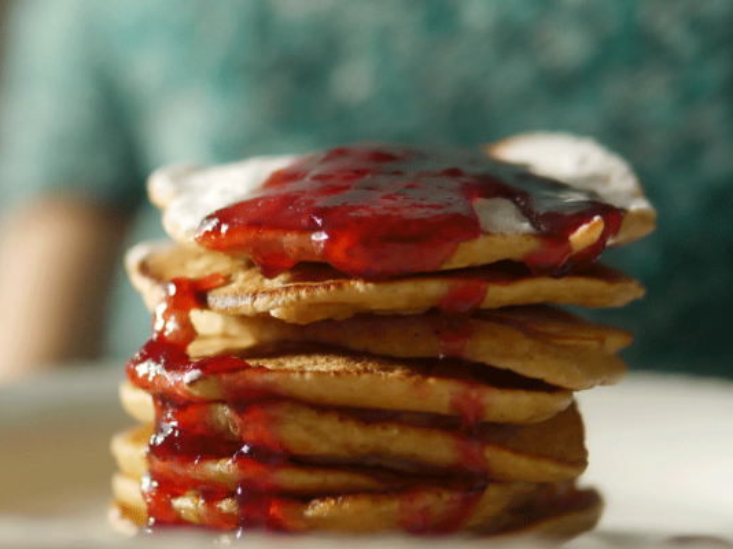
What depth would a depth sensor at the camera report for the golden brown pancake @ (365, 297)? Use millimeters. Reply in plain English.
239 millimeters.
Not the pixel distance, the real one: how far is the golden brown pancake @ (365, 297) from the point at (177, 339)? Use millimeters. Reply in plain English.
roughly 44 millimeters
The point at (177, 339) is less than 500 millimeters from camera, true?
yes
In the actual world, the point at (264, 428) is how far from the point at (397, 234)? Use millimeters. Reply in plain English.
It's about 45 millimeters.
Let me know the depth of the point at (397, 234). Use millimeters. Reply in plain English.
It's roughly 236 millimeters from the lens.
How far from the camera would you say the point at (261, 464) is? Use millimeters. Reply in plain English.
Its depth is about 248 millimeters.
